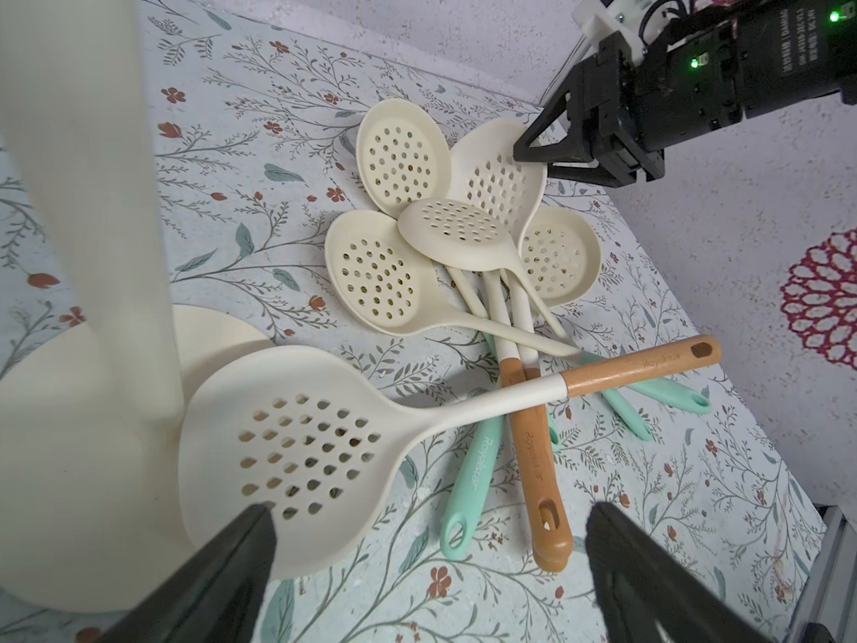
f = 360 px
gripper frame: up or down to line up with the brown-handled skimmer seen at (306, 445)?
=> It's down in the gripper's frame.
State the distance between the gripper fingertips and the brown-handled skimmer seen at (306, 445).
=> Something like 5.5 inches.
